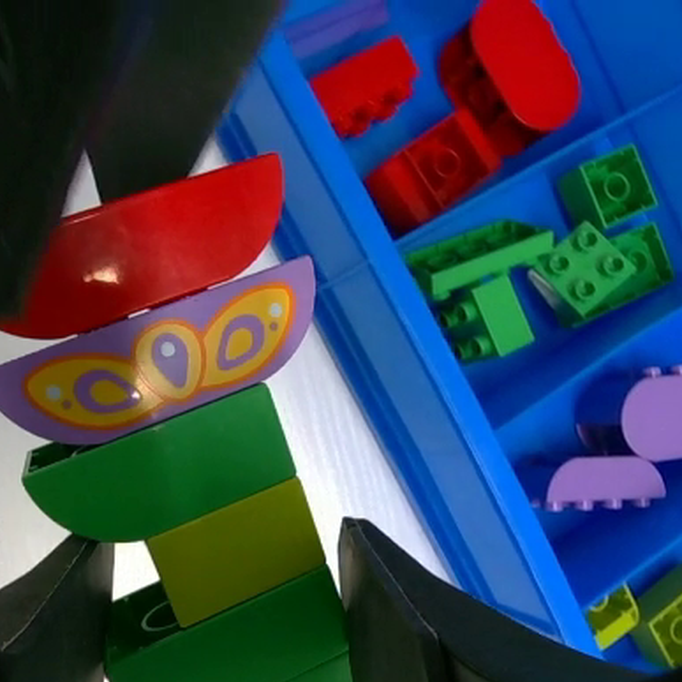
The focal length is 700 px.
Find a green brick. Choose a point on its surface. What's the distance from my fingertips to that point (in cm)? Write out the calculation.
Where the fingertips would meet: at (228, 532), depth: about 14.9 cm
Green brick: at (485, 325), depth: about 29.6 cm
Forward = object depth - fingertip depth = 29.6 - 14.9 = 14.7 cm
Right of the fingertips: about 10.7 cm
Down from the fingertips: about -6.7 cm
Distance = sqrt(forward^2 + right^2 + down^2) = sqrt(14.7^2 + 10.7^2 + (-6.7)^2) = 19.4 cm
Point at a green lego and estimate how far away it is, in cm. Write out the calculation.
Pixel: (607, 189)
Edge pixels: (566, 208), (645, 174)
Span in pixels = sqrt((645 - 566)^2 + (208 - 174)^2) = 86 px
Physical span: about 4.1 cm
Distance from the camera = focal length * physical span / span in pixels = 700 * 4.1 / 86 = 33.4 cm
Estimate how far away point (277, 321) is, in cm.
12.8
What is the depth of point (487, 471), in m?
0.24
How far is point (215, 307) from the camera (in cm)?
12.4
